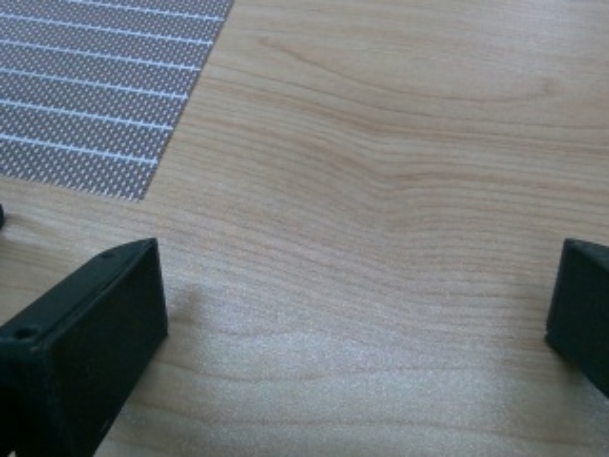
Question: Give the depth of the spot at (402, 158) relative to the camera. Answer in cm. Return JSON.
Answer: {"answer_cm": 11.9}

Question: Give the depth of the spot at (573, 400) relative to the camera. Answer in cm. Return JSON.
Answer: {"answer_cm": 8.9}

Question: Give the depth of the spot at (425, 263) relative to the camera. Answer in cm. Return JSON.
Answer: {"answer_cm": 10.5}

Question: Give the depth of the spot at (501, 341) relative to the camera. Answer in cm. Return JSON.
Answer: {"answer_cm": 9.5}

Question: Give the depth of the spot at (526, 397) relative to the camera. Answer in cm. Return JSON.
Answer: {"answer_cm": 9.0}

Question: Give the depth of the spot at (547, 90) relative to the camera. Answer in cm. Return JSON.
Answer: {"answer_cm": 12.9}

